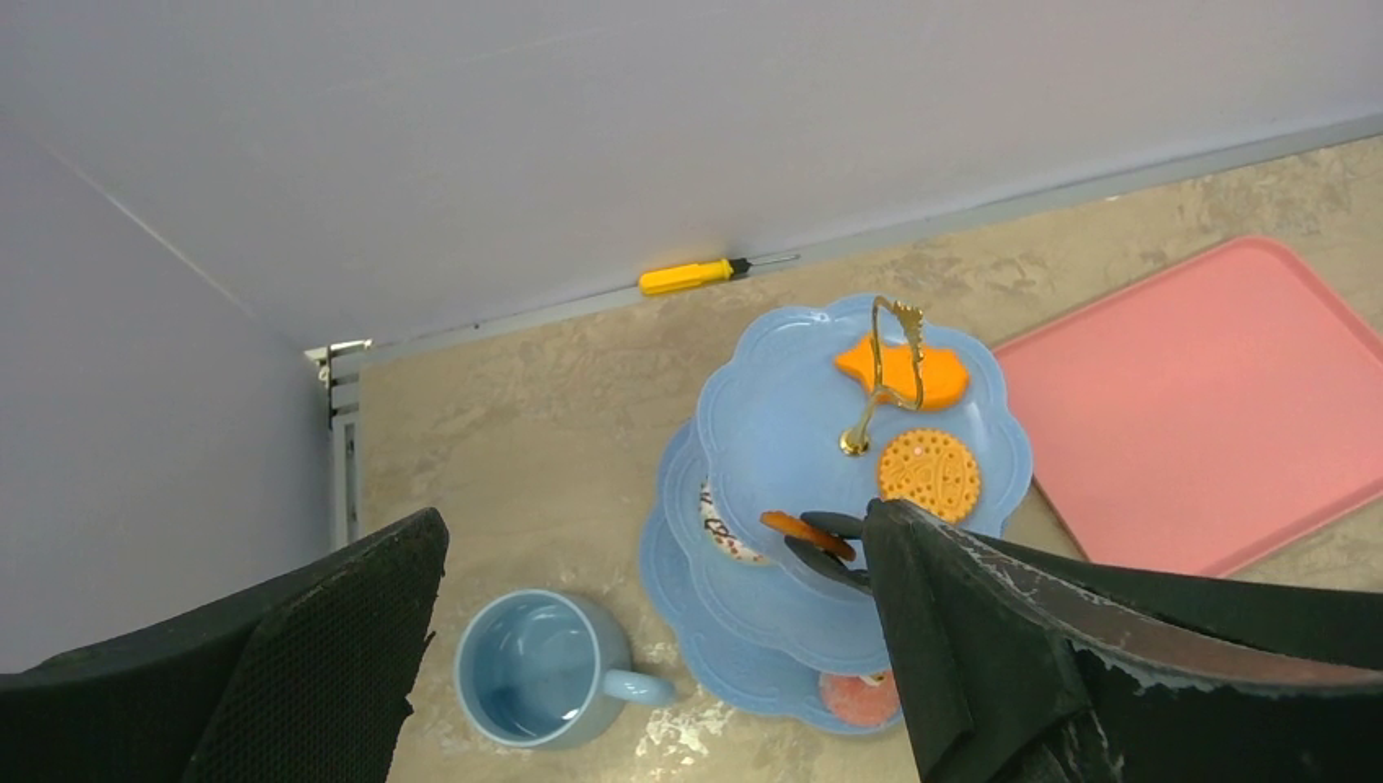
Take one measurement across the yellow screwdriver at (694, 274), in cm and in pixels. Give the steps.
Real size ≈ 14.1 cm
Opposite edges: (640, 286), (792, 254)
Size in pixels = √((792 − 640)² + (286 − 254)²) = 155 px
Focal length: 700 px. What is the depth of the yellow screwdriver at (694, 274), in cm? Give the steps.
Distance from the camera = focal length × real size ÷ size in pixels = 700 × 14.1 ÷ 155 = 63.7 cm
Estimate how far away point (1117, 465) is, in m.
0.529
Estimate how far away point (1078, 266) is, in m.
0.604
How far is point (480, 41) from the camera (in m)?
0.412
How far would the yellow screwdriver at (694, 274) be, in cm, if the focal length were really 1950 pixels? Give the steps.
Distance from the camera = focal length × real size ÷ size in pixels = 1950 × 14.1 ÷ 155 = 177.4 cm
